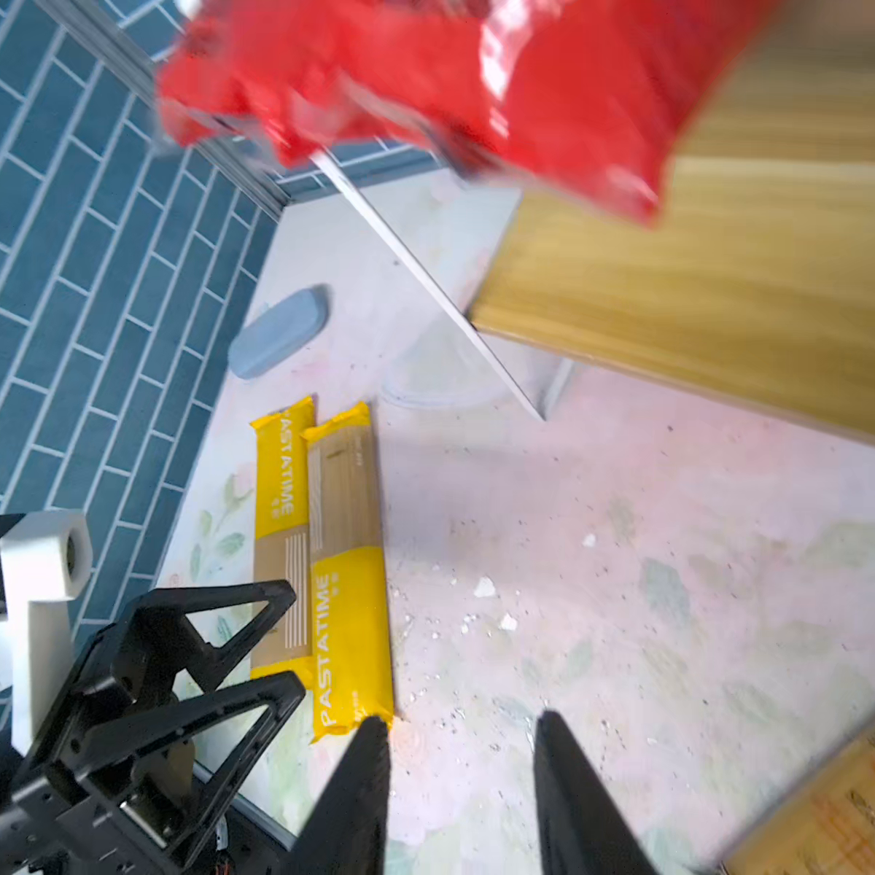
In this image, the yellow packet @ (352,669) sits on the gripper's left.
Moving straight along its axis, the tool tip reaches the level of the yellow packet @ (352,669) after 26 centimetres.
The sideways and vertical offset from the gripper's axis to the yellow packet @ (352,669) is 9 centimetres left and 28 centimetres down.
